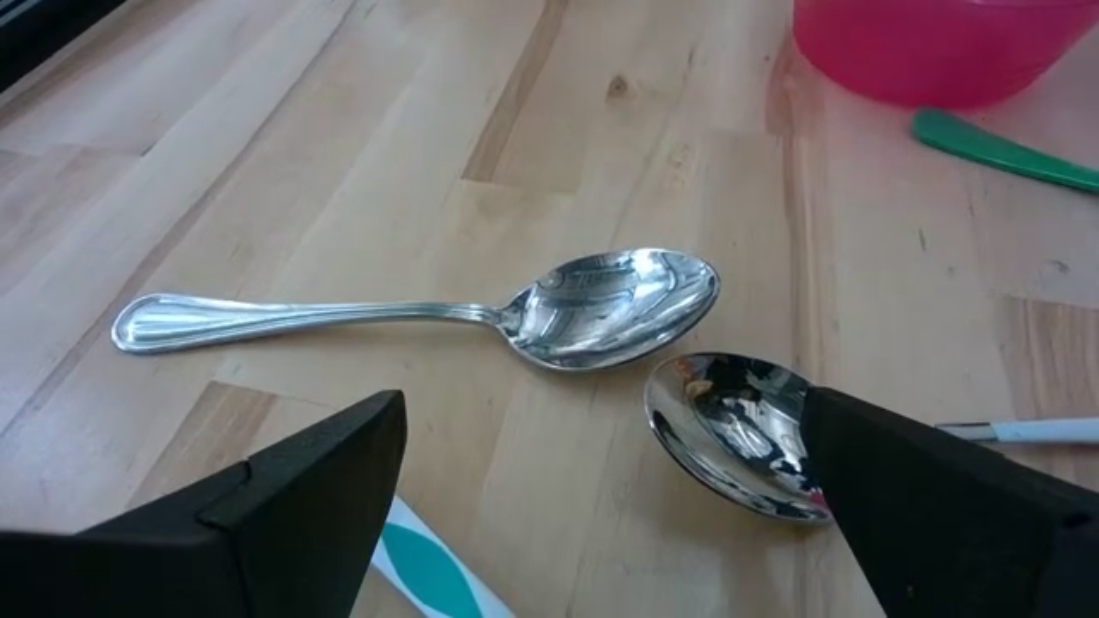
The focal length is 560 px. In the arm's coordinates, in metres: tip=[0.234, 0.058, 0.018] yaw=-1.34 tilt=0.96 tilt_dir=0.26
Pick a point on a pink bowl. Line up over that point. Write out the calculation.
Pink bowl: at (917, 52)
Where the gripper would land: (601, 479)
Error right in the picture ≈ 0.115 m
Error up in the picture ≈ 0.137 m
Picture right, in the arm's axes = (cos(yaw), sin(yaw)) = (cos(-1.34), sin(-1.34)) = (0.229, -0.973)
Picture up, in the arm's axes = (-sin(yaw), cos(yaw)) = (0.973, 0.229)
Move = error right × picture right + error up × picture up = 0.115 × (0.229, -0.973) + 0.137 × (0.973, 0.229) = (0.160, -0.081) m
Target = tip + move = (0.234, 0.058) + (0.160, -0.081) = (0.394, -0.023) m
Length of the move = √(0.160² + (-0.081)²) = 0.179 m
Lined up to begin with (within 0.02 m)? 0.179 ≥ 0.02, so no
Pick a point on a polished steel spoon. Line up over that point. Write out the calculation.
Polished steel spoon: at (612, 306)
Where the gripper would land: (601, 479)
Error right in the picture ≈ 0.005 m
Error up in the picture ≈ 0.043 m
Picture right, in the arm's axes = (cos(yaw), sin(yaw)) = (cos(-1.34), sin(-1.34)) = (0.229, -0.973)
Picture up, in the arm's axes = (-sin(yaw), cos(yaw)) = (0.973, 0.229)
Move = error right × picture right + error up × picture up = 0.005 × (0.229, -0.973) + 0.043 × (0.973, 0.229) = (0.043, 0.005) m
Target = tip + move = (0.234, 0.058) + (0.043, 0.005) = (0.277, 0.063) m
Length of the move = √(0.043² + 0.005²) = 0.043 m
Lined up to begin with (within 0.02 m)? 0.043 ≥ 0.02, so no
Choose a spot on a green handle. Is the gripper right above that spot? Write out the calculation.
Green handle: at (945, 131)
Where the gripper would land: (601, 479)
Error right in the picture ≈ 0.137 m
Error up in the picture ≈ 0.130 m
Picture right, in the arm's axes = (cos(yaw), sin(yaw)) = (cos(-1.34), sin(-1.34)) = (0.229, -0.973)
Picture up, in the arm's axes = (-sin(yaw), cos(yaw)) = (0.973, 0.229)
Move = error right × picture right + error up × picture up = 0.137 × (0.229, -0.973) + 0.130 × (0.973, 0.229) = (0.158, -0.104) m
Target = tip + move = (0.234, 0.058) + (0.158, -0.104) = (0.392, -0.046) m
Length of the move = √(0.158² + (-0.104)²) = 0.189 m
Lined up (within 0.02 m)? 0.189 ≥ 0.02, so no
